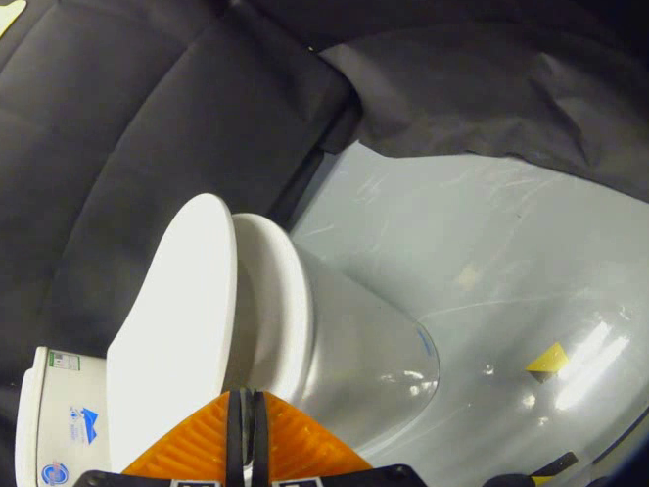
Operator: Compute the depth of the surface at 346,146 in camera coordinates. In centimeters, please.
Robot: I'd say 95.2 cm.
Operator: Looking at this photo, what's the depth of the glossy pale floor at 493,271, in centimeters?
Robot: The depth is 53.8 cm.
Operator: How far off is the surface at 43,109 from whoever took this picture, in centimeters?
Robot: 41.6 cm from the camera.
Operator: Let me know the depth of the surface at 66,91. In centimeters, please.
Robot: Approximately 42.7 cm.
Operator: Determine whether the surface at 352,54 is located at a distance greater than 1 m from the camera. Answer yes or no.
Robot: no
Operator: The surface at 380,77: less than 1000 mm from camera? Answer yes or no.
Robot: yes
